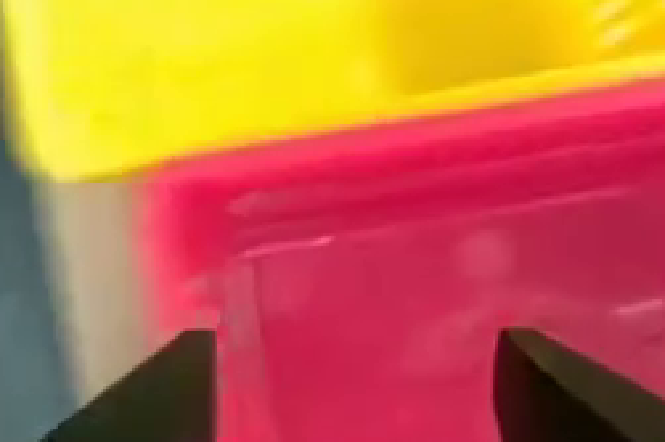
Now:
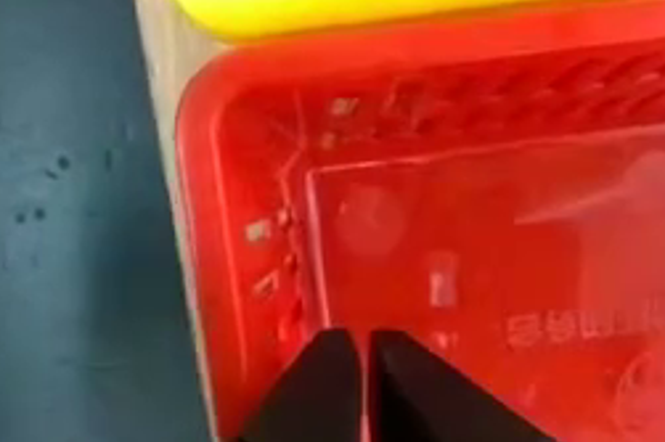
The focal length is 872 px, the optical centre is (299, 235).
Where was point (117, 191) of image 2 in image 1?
[35, 311]
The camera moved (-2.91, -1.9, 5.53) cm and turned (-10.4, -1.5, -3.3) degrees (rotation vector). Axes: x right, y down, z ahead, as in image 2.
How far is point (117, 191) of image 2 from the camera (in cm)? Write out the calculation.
Same point in image 1: (35, 311)
Lens distortion: small
With the camera's turn undone = (35, 311) rotated by (10.4, 1.5, 3.3) degrees = (60, 138)
Disparity in x = 60 − 117 = -57 px
Pixels from centre = 60 − 299 = -239 px
Depth = (focal length × move right − pixels from centre × move ahead) ÷ disparity = (872 × (-2.91) − (-239) × 5.53) ÷ (-57) = (-2537.52 − (-1321.67)) ÷ (-57) = -1215.85 ÷ (-57) = 21.3 cm
